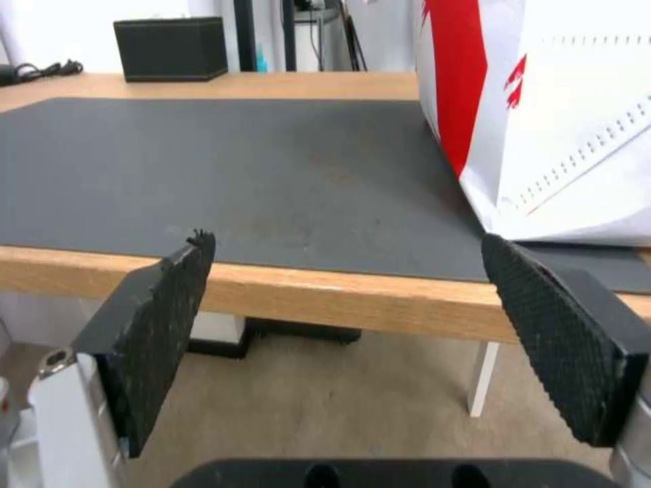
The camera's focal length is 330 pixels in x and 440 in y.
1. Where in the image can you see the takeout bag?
(557, 115)
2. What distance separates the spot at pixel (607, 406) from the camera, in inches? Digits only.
2.9
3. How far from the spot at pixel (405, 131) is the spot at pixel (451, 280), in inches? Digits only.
9.8
